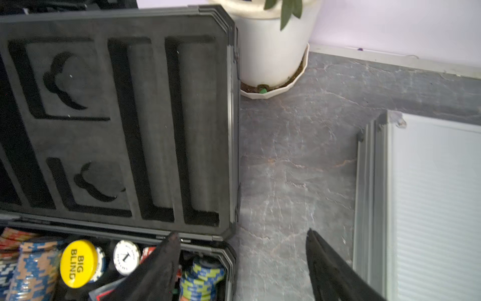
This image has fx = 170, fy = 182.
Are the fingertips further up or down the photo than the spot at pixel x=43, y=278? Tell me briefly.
The fingertips are further up in the photo.
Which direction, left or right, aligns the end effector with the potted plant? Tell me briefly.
Pretty sure it's right.
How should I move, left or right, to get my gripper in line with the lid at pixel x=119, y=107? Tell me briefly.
left
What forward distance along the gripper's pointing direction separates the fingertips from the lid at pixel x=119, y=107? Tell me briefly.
97 millimeters along the approach axis.
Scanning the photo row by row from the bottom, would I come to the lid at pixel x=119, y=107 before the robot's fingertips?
No.
